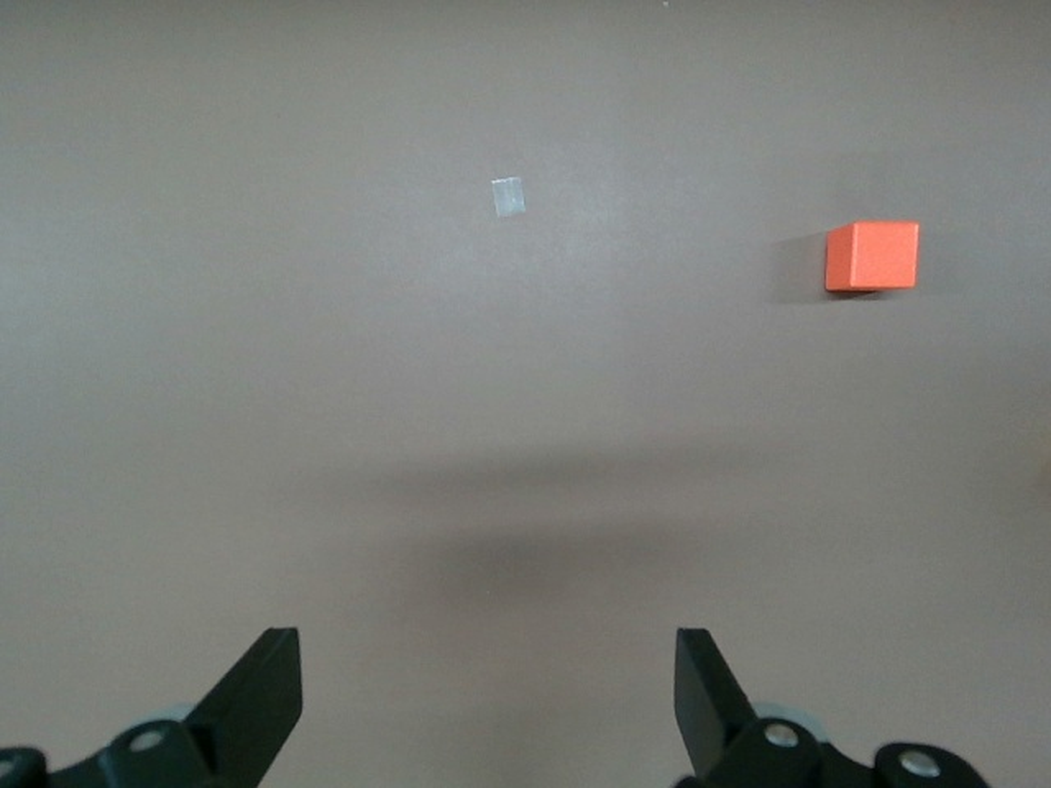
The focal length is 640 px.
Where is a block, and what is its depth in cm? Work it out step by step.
Location: (874, 255)
Edge pixels: (872, 220), (872, 289)
Size in the image = 289 - 220 = 69 px
Actual size ≈ 5.1 cm
Depth = focal length × actual size / size in the image = 640 × 5.1 / 69 = 47.3 cm
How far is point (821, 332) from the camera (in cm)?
52.8
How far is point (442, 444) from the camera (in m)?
0.548
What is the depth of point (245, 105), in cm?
52.2
